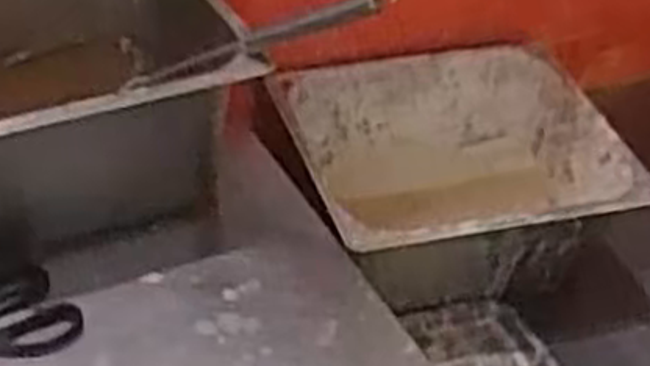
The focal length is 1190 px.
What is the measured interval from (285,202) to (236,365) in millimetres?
276

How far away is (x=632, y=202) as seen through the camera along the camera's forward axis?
1.135 meters

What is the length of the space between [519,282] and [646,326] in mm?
148

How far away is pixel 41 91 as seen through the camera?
3.322 ft

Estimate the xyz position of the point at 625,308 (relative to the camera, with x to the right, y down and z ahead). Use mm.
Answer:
(310, 130, 1236)

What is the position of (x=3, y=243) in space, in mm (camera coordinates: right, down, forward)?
(-258, 48, 942)

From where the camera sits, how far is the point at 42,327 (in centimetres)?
85.1

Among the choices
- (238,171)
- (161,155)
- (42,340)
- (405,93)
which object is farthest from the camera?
(405,93)

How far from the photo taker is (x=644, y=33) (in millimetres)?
1524

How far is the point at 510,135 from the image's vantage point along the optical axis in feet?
4.414

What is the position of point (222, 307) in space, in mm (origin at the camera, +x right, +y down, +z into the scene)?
(-78, 94, 895)

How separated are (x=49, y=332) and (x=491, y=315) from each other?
0.506 m

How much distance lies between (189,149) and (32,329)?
0.206m

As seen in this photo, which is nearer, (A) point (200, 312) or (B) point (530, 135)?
(A) point (200, 312)

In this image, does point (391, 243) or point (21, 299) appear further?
point (391, 243)

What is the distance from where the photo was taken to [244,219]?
1120 millimetres

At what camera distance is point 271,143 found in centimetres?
117.2

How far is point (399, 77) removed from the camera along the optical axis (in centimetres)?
127.5

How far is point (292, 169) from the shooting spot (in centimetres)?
117.2

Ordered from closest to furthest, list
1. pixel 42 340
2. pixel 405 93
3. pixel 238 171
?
pixel 42 340 < pixel 238 171 < pixel 405 93

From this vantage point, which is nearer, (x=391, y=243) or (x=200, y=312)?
(x=200, y=312)

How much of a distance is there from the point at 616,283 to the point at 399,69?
1.049ft

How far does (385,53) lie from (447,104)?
0.087 m
